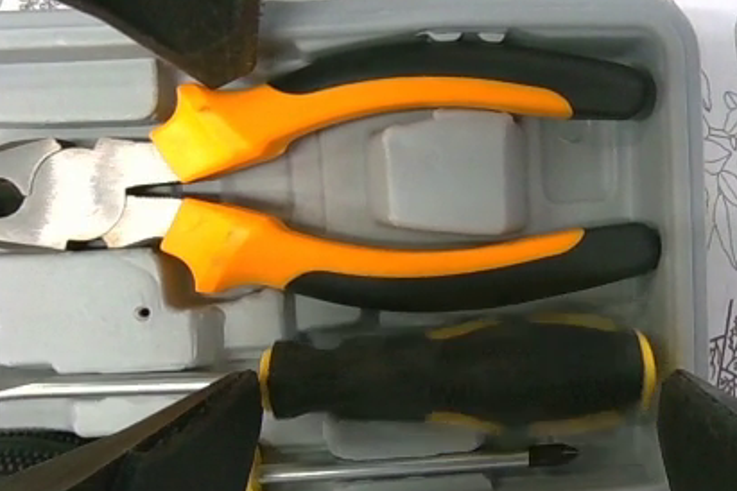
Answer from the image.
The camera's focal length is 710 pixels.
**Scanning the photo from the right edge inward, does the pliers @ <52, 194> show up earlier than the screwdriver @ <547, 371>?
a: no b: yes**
a

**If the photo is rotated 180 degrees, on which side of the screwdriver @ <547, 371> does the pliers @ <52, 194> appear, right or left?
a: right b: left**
a

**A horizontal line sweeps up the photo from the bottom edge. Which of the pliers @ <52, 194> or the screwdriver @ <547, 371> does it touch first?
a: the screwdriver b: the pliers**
a

